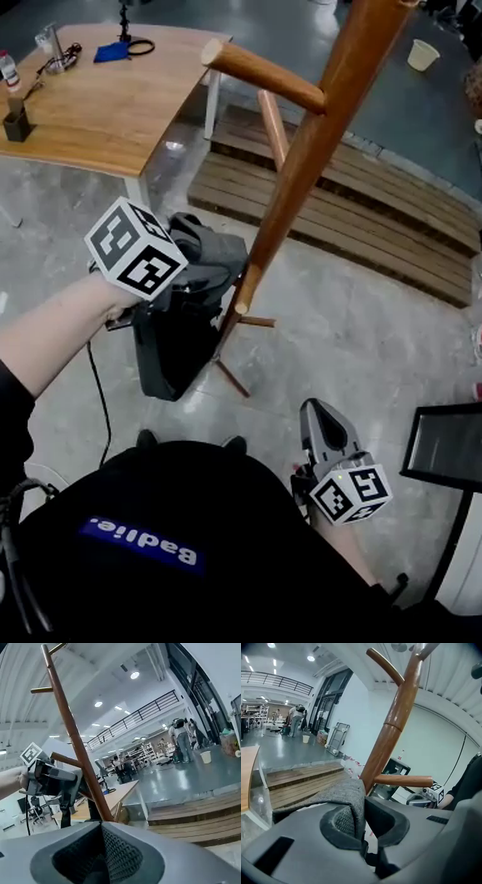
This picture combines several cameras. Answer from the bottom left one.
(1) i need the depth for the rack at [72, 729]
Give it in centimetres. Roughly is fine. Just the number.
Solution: 29
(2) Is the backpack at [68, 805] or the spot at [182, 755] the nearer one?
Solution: backpack at [68, 805]
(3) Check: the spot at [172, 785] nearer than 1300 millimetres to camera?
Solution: no
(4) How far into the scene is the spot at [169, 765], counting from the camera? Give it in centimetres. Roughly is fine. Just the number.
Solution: 424
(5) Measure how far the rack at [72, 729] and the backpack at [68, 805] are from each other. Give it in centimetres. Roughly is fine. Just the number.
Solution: 23
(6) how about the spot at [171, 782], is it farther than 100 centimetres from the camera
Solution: yes
